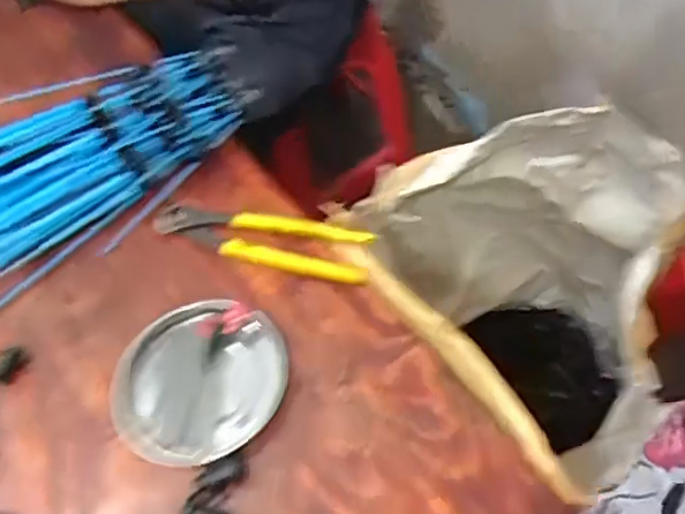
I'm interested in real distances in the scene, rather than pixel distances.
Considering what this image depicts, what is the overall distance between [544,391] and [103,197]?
2.264ft

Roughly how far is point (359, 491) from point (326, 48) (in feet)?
2.49

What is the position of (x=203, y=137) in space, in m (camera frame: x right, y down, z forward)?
(-0.142, -0.122, 0.655)

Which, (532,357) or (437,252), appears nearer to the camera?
(437,252)

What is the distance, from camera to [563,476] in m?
0.47

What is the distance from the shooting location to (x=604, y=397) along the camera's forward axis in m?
0.95

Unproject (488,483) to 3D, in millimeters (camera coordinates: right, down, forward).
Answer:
(108, 168, 474)

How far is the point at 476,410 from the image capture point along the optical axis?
50.0 cm

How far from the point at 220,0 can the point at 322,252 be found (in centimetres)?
52.7

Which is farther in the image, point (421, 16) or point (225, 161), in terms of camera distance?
point (421, 16)

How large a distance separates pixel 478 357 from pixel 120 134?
15.91 inches

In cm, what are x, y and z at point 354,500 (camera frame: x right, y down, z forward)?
(0.9, 18.1, 47.6)

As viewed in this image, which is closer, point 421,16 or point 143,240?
point 143,240

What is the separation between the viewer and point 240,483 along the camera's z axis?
0.49 m

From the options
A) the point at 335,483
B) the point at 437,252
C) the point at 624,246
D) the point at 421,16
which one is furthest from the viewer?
the point at 421,16

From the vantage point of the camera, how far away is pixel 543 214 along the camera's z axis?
0.81 metres

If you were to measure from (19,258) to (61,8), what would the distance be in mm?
371

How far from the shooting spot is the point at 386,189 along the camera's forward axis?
725mm

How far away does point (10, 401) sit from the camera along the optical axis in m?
0.54

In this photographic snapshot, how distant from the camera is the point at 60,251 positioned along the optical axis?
619 mm

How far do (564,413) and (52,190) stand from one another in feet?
2.49

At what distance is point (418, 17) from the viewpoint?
4.867 feet

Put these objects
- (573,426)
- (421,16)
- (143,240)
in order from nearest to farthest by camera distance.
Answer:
1. (143,240)
2. (573,426)
3. (421,16)
